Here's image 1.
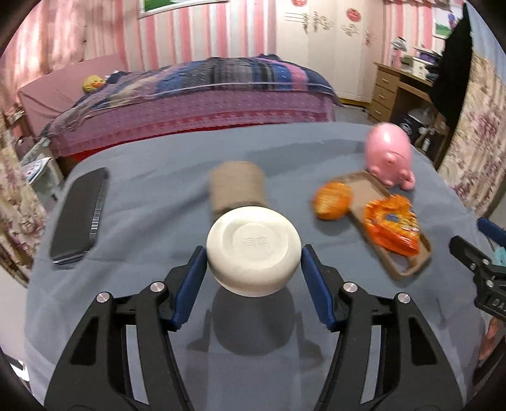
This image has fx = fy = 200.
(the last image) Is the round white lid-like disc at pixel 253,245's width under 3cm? no
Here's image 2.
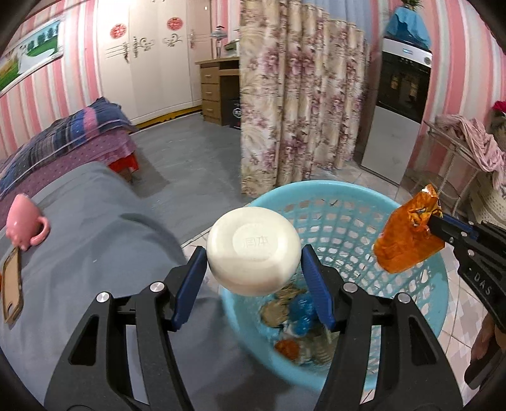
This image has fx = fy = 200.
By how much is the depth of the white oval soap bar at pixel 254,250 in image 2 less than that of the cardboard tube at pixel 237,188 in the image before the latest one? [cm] 6.4cm
